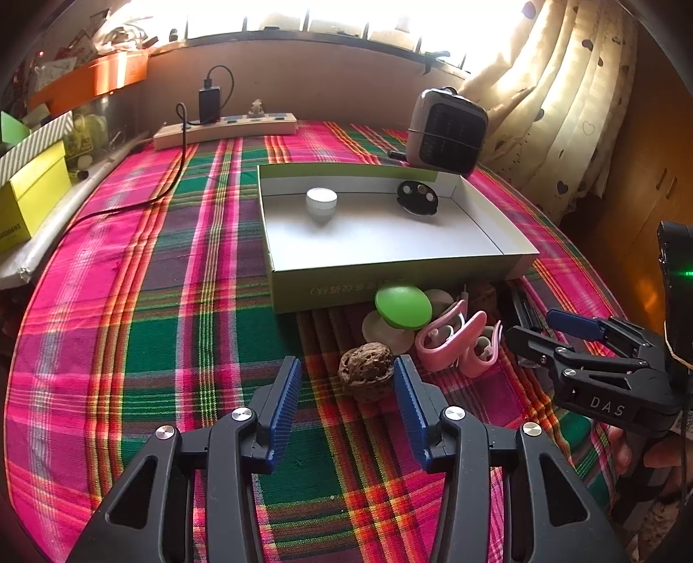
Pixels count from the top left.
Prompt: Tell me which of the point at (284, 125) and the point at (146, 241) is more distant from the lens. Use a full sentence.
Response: Of the point at (284, 125) and the point at (146, 241), the more remote from the camera is the point at (284, 125).

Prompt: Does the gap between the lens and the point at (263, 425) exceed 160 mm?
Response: No.

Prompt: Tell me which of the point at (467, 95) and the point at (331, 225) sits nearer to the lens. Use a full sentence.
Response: Comparing how far the point at (467, 95) and the point at (331, 225) are from the camera, the nearer is the point at (331, 225).

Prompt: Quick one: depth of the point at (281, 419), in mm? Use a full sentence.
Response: From where the picture was taken, the point at (281, 419) is about 79 mm away.

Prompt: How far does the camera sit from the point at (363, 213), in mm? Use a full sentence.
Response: The camera sees the point at (363, 213) at a depth of 244 mm.

